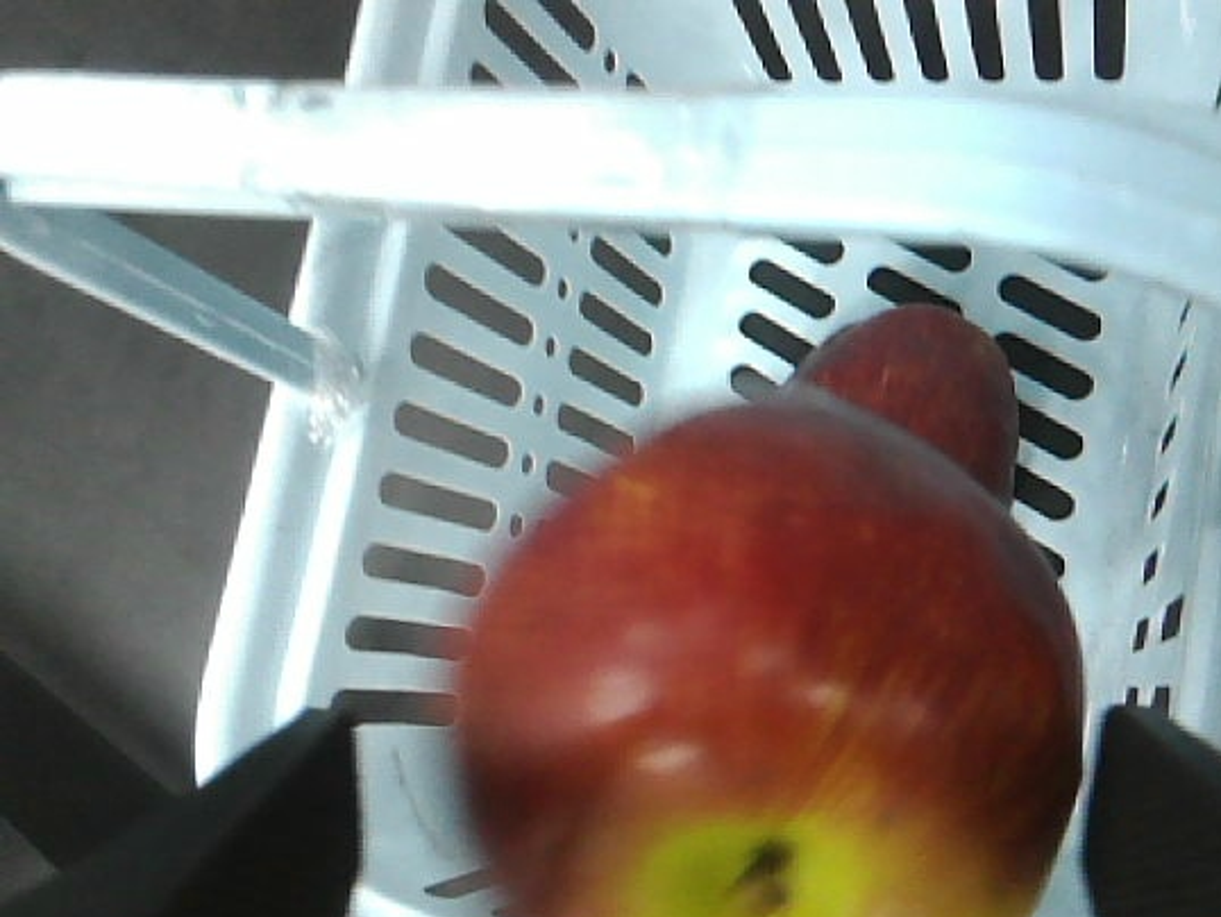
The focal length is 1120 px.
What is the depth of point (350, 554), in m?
0.248
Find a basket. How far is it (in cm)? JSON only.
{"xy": [598, 214], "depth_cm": 11.4}
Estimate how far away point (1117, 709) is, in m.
0.118
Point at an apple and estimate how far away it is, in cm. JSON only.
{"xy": [775, 697], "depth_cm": 10.4}
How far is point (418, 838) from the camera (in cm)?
25.3
